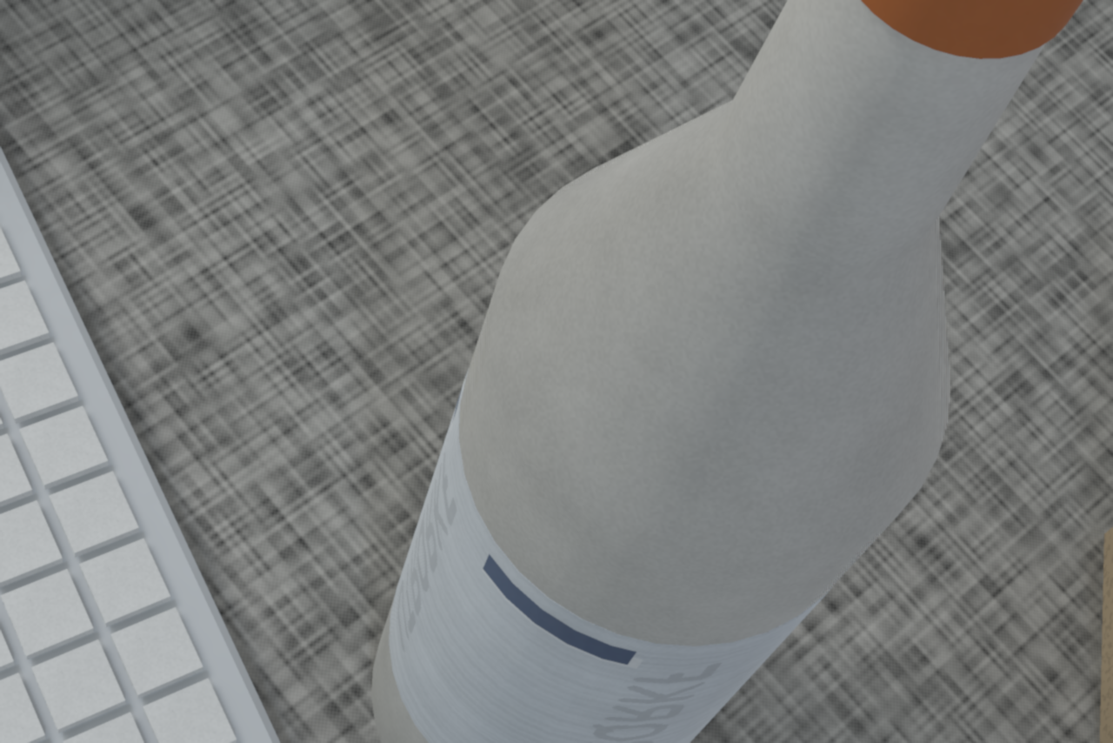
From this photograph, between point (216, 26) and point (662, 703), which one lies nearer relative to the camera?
point (662, 703)

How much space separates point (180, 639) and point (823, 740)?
163mm

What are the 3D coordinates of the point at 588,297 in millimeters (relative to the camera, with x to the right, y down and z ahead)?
(5, -11, 268)

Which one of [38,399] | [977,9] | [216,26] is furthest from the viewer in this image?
[216,26]

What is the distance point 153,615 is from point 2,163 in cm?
13.1

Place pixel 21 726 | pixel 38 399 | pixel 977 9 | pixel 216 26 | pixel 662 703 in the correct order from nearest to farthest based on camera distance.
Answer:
pixel 977 9 → pixel 662 703 → pixel 21 726 → pixel 38 399 → pixel 216 26

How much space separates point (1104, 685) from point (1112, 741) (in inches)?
0.70

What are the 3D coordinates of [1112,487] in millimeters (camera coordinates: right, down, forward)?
(156, 33, 518)

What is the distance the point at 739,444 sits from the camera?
263mm

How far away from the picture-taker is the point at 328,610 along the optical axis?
458mm

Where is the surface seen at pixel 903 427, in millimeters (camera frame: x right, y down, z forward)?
(52, 8, 274)

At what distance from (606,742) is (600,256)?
0.130 m

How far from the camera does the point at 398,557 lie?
0.468 m

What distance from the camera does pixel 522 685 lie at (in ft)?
1.135

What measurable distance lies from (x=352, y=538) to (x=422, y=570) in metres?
0.106

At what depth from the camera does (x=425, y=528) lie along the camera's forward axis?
360 mm

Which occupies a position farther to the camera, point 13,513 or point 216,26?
point 216,26

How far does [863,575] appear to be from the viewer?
1.610ft

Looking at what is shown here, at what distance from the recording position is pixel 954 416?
0.519 metres

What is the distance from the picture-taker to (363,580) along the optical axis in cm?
46.4

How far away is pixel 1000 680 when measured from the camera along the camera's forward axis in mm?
484

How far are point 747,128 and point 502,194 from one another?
29.1 centimetres
